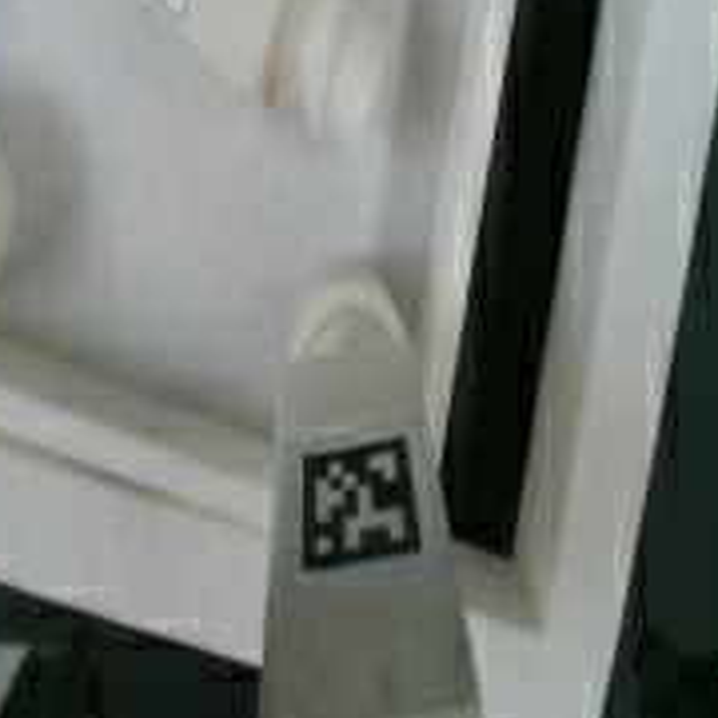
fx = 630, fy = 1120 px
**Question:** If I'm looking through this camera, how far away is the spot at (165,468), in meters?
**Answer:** About 0.159 m

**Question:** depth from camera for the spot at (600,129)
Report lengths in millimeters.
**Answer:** About 166 mm

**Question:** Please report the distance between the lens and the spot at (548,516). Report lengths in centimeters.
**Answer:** About 17.5 cm

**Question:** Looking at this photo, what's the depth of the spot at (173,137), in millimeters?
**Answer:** About 173 mm

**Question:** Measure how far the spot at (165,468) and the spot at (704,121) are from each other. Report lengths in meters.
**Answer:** About 0.142 m

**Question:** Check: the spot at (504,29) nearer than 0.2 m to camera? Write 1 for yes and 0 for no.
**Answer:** 1

